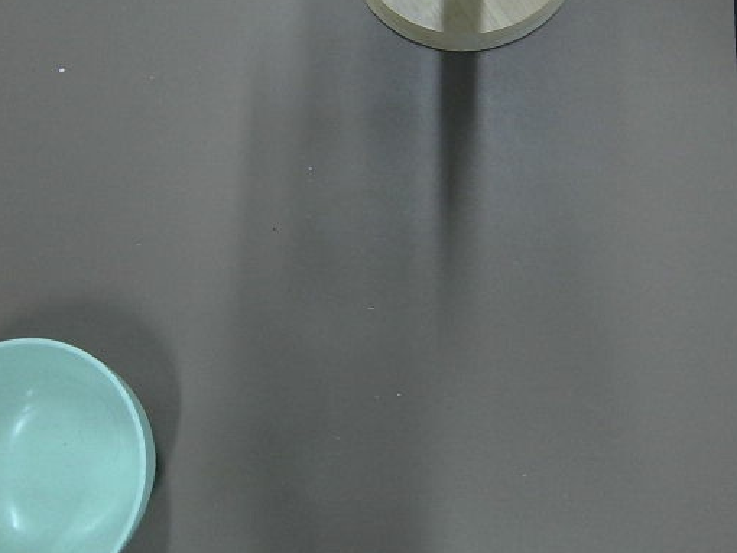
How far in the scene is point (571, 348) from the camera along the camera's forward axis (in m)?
0.38

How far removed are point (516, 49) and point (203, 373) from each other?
0.28 meters

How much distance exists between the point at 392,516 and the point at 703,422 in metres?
0.18

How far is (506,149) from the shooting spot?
408 millimetres

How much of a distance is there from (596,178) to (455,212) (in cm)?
8.7

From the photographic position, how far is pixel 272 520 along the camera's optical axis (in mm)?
382

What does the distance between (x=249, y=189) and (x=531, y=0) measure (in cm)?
21.2

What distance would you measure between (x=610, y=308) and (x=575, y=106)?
12.7cm

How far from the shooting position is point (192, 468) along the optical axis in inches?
15.41

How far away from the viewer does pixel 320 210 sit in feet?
1.35

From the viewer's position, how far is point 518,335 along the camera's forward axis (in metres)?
0.39

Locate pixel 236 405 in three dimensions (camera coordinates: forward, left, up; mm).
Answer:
(396, 77, -75)

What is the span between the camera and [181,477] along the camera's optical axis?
391 millimetres

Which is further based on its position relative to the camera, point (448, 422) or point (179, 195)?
point (179, 195)

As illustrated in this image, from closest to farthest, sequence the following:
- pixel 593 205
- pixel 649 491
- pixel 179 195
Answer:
pixel 649 491 → pixel 593 205 → pixel 179 195

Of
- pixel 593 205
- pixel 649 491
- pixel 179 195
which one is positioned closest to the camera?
pixel 649 491

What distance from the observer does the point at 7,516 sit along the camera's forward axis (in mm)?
384

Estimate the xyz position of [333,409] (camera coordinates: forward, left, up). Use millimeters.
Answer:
(390, 20, -77)

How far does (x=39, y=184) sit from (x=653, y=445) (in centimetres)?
40.5

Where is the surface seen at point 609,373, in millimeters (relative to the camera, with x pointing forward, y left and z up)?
(378, -137, -55)

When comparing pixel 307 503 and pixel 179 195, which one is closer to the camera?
pixel 307 503

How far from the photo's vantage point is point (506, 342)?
1.270 ft
